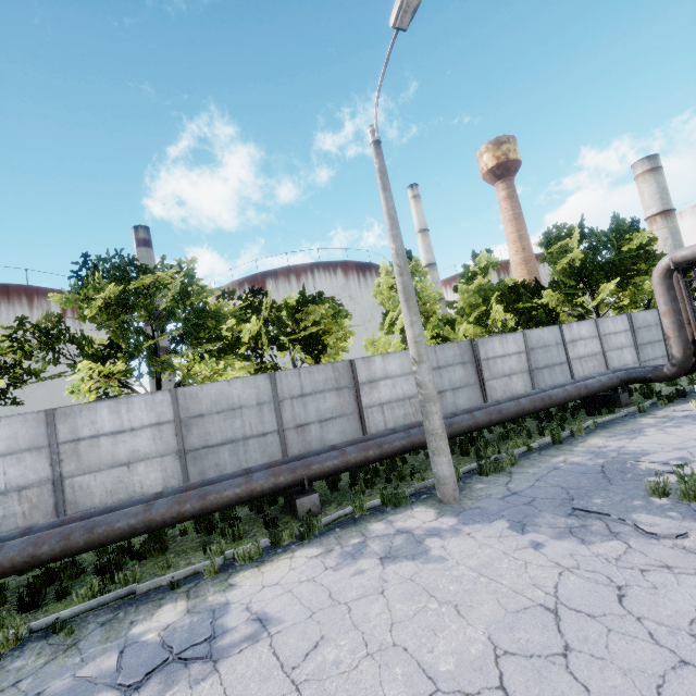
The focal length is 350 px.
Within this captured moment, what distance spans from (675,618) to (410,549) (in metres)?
3.39

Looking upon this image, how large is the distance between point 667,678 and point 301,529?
581 centimetres

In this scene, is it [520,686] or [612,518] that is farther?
[612,518]

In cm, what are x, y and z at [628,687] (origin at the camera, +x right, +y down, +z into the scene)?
(244, 296, 303)

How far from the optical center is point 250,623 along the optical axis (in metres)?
4.84

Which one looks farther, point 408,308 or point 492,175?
point 492,175

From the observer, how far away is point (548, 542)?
544 cm

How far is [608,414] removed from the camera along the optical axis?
1277 centimetres

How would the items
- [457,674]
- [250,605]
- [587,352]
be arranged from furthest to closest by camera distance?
[587,352] > [250,605] > [457,674]

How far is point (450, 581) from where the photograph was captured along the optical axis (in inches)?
194

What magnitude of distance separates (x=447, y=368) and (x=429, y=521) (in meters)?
8.18

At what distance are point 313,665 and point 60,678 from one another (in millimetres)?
3424

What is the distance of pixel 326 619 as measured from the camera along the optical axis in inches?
182

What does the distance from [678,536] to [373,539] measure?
462 cm

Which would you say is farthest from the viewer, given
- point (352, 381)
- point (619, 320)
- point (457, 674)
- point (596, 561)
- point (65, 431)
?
point (619, 320)

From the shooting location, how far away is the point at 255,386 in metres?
11.0

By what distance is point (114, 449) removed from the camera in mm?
9492

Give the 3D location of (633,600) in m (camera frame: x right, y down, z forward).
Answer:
(3.26, 2.88, 3.97)

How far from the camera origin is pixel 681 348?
40.9ft

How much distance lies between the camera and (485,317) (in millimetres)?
19141

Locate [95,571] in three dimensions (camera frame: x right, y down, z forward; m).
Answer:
(-5.23, 4.63, 7.20)

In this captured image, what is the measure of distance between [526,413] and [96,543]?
11915mm

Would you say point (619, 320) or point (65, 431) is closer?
point (65, 431)
